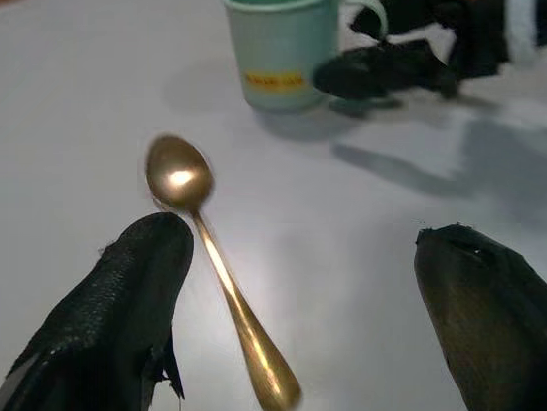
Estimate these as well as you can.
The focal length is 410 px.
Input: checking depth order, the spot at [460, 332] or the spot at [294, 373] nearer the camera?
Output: The spot at [460, 332]
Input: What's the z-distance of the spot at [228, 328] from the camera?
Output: 20.5 centimetres
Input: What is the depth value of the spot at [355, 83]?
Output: 23.7 centimetres
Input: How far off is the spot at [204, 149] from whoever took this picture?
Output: 29.7 centimetres
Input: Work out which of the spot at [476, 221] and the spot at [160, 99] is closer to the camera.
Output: The spot at [476, 221]
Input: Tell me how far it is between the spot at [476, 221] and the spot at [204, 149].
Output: 18.4 centimetres
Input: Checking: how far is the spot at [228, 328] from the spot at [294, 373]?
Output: 4.0 centimetres
